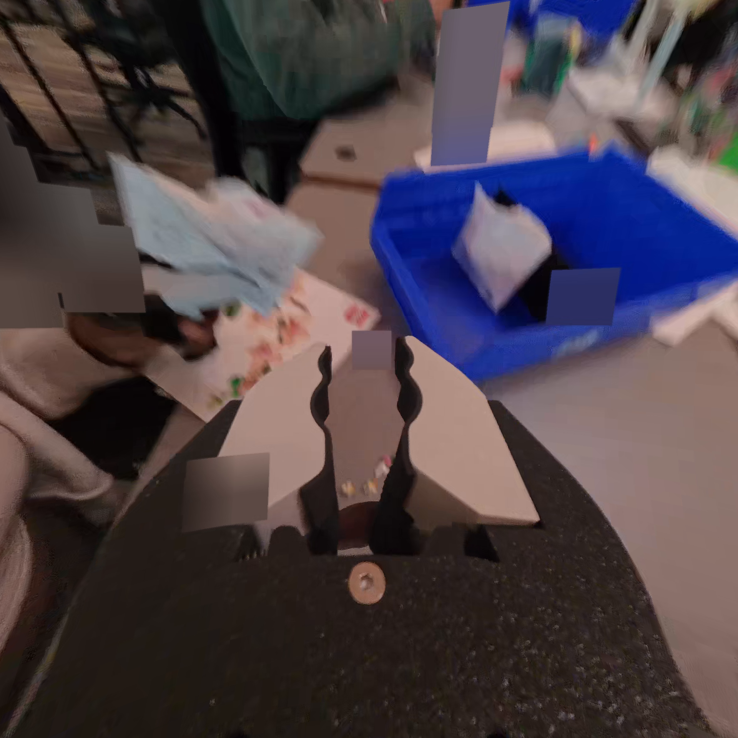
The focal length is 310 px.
Between point (17, 589) and point (704, 231), the one that lies farther from the camera is point (704, 231).
From the viewpoint of this photo, point (366, 61) is 21.0 inches away.
The distance of point (704, 231) from point (17, 589) is about 26.0 inches.
The real-world distance between point (722, 435) and point (366, 61) is approximately 28.4 inches.
A string stretched from point (692, 387) to point (31, 362) would measure 23.9 inches.
